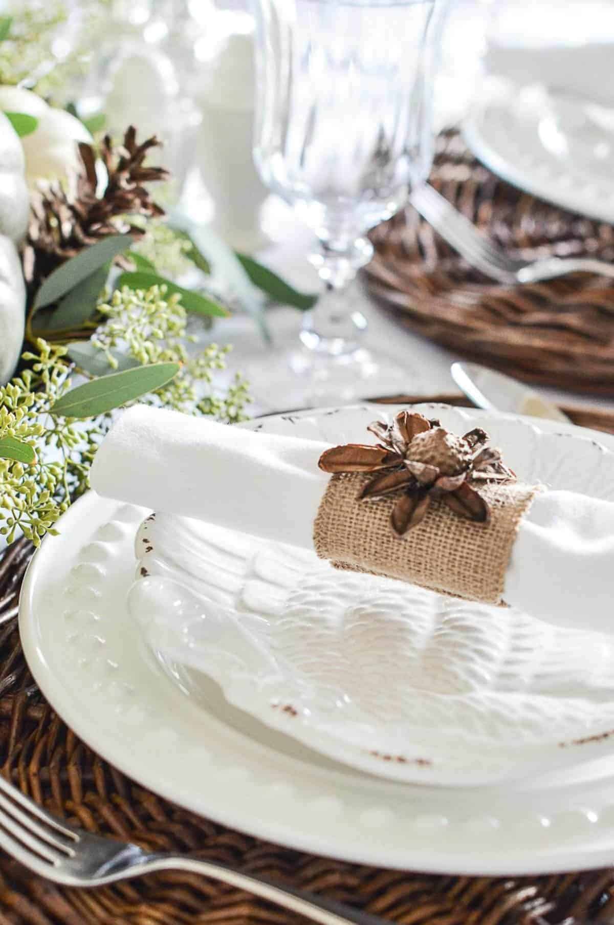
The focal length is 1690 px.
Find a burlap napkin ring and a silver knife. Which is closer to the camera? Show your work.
Burlap napkin ring: pixel (422, 508), depth ≈ 40.2 cm
Silver knife: pixel (502, 392), depth ≈ 58.6 cm
Compare the depths: 40.2 < 58.6
Closer: burlap napkin ring
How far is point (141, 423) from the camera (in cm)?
43.1
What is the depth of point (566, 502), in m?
0.410
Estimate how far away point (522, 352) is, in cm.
62.8
